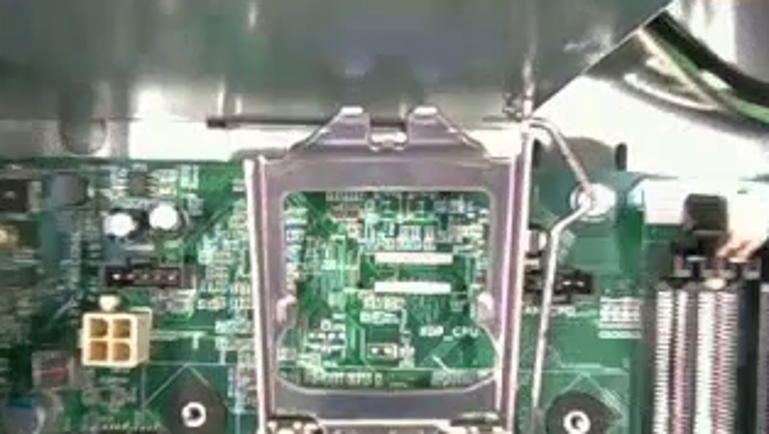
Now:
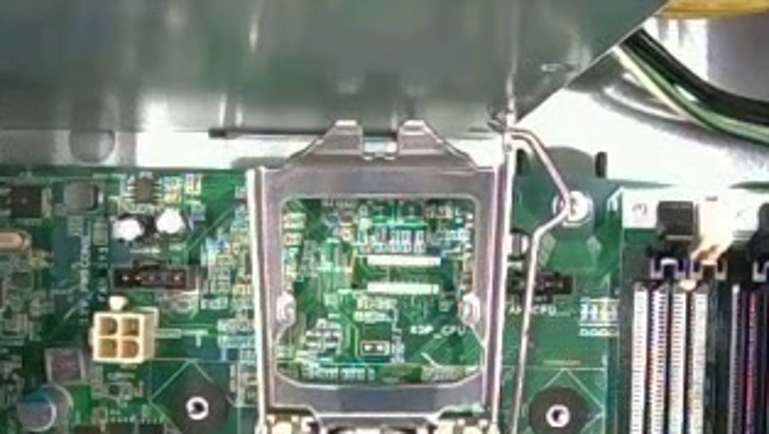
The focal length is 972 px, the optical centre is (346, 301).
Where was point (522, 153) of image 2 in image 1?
[540, 143]
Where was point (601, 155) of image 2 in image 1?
[621, 147]
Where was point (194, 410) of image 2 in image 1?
[191, 417]
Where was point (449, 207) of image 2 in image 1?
[461, 201]
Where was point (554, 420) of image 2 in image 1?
[573, 427]
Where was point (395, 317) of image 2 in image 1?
[404, 318]
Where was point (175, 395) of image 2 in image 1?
[170, 401]
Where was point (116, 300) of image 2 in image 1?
[107, 300]
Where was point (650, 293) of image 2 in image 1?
[674, 292]
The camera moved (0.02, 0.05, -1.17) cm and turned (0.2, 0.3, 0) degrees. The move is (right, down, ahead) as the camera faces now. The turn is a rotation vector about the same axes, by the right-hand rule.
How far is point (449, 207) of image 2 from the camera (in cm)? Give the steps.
In image 1: (461, 201)
Lens distortion: small
Corrected for the turn = (461, 201) rotated by (-0.2, -0.3, 0) degrees = (456, 204)
Disparity in x = 456 - 449 = 7 px, too small to triangulate
Estimated depth ~ 19.8 cm
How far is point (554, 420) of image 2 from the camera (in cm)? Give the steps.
In image 1: (573, 427)
Lens distortion: small
Corrected for the turn = (573, 427) rotated by (-0.2, -0.3, 0) degrees = (568, 430)
Disparity in x = 568 - 554 = 14 px
Pixels from centre = 568 - 346 = 222 px
Depth = (focal length * move right - pixels from centre * move ahead) / disparity = (972 * 0.02 - 222 * (-1.17)) / 14 = (19.44 - (-259.74)) / 14 = 279.18 / 14 = 19.9 cm
